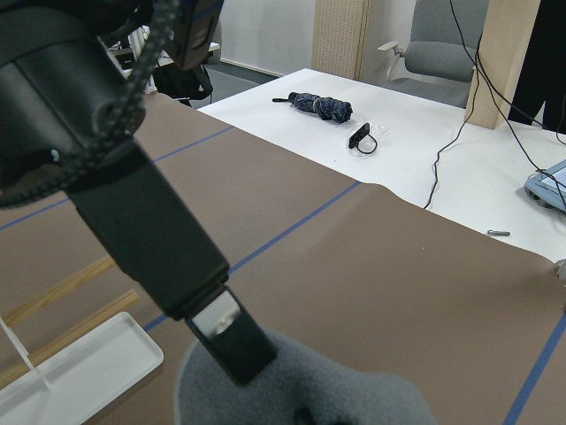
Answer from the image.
The distance from the camera to pixel column 277, row 100 is 1449 mm.
The distance from the camera to pixel column 492, row 54 is 1119 mm.
The distance from the camera to pixel column 72, row 176 is 153 mm.
The distance from the camera to pixel column 101, row 178 is 159 mm.
The distance from the camera to pixel column 539, row 329 is 520 mm.
The distance from the camera to pixel column 203, row 211 is 767 mm.
